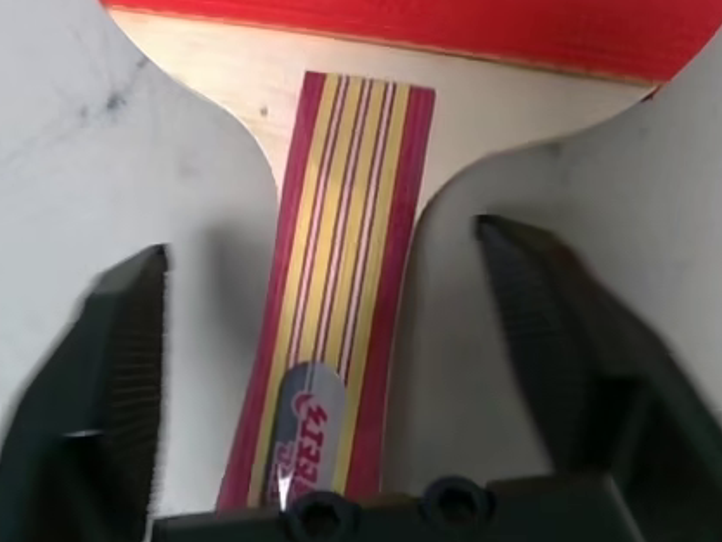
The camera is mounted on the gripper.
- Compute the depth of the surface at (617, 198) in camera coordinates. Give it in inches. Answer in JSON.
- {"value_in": 6.5}
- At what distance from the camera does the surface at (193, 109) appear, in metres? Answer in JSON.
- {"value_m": 0.158}
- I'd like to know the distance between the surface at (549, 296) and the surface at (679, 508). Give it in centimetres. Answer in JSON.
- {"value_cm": 3.3}
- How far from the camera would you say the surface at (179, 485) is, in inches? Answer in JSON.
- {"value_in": 6.4}
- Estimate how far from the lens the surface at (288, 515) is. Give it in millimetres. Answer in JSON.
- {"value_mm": 69}
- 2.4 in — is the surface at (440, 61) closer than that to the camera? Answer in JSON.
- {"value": false}
